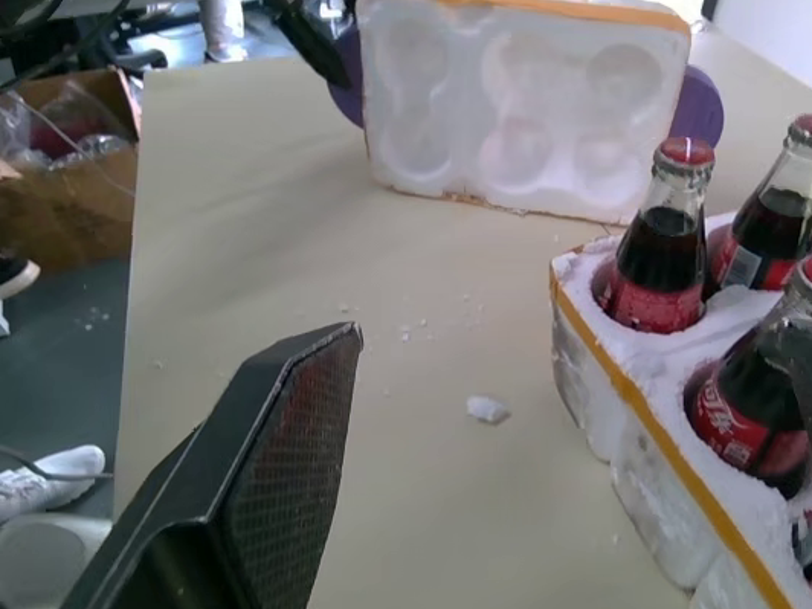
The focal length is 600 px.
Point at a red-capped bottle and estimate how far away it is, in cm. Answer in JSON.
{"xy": [649, 289], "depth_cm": 31.4}
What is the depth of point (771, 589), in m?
0.222
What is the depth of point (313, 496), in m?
0.077
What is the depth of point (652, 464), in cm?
28.6
